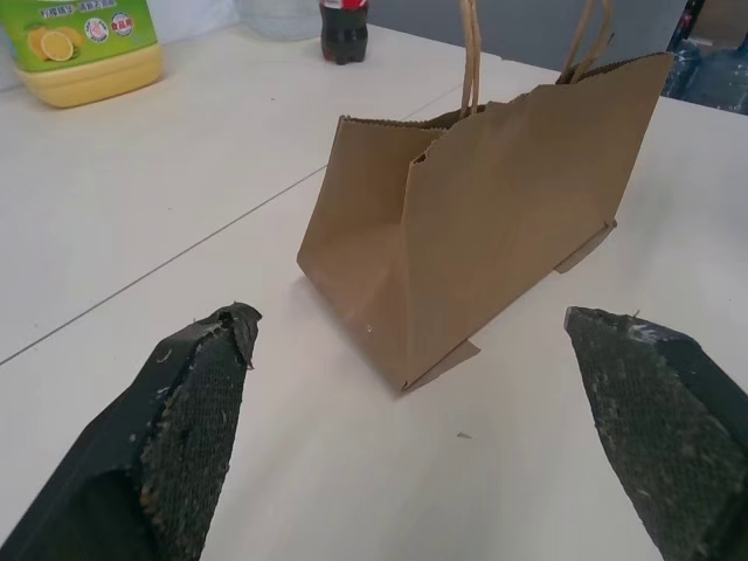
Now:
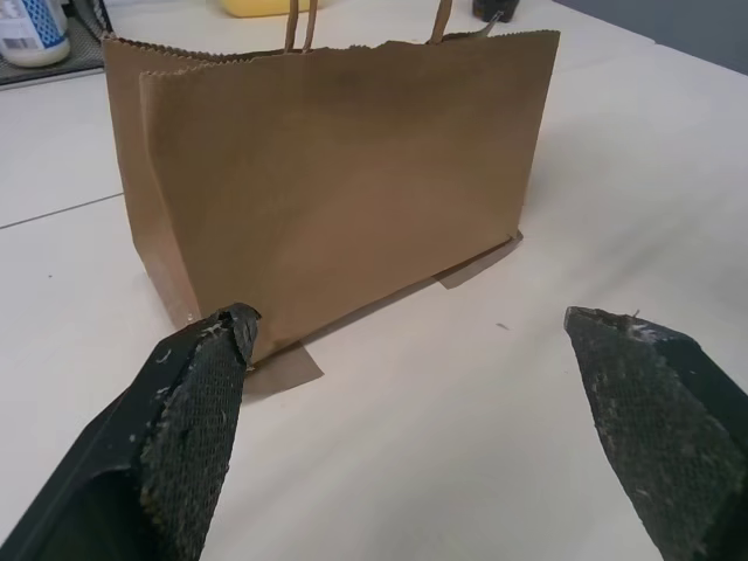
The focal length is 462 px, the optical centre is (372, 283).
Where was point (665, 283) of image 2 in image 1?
hidden
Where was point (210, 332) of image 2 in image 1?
on the gripper
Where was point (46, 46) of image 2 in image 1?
out of view
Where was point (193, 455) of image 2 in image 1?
on the gripper
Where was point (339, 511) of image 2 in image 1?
out of view
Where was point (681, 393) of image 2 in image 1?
on the gripper
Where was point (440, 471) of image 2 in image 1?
out of view
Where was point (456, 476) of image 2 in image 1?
out of view
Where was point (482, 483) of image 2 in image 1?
out of view
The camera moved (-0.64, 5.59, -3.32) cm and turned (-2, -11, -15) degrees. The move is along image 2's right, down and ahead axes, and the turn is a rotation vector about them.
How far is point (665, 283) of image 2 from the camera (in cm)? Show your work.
In image 1: hidden, so can't triangulate
Depth ≈ 27.4 cm
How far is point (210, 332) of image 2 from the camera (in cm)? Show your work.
In image 1: it moves with the camera, so can't triangulate
Depth ≈ 8.2 cm
